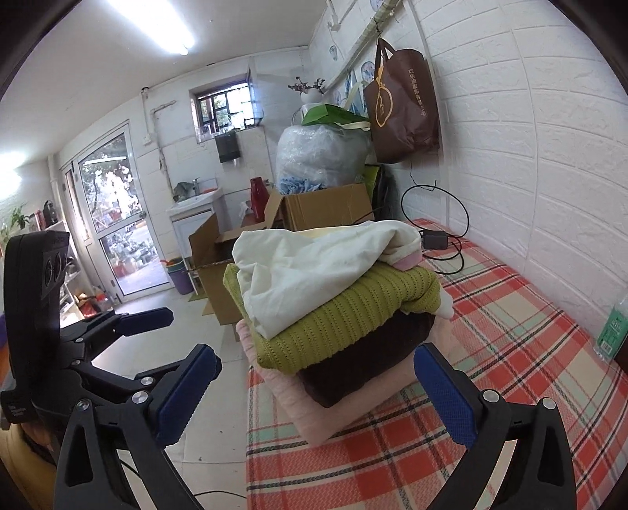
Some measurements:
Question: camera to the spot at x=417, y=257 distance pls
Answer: around 0.236 meters

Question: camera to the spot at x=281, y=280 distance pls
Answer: around 0.215 meters

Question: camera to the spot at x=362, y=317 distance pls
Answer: around 0.206 meters

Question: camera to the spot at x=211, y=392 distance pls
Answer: around 1.004 meters

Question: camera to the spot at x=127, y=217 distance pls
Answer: around 1.775 meters

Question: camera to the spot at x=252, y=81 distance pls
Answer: around 1.417 meters

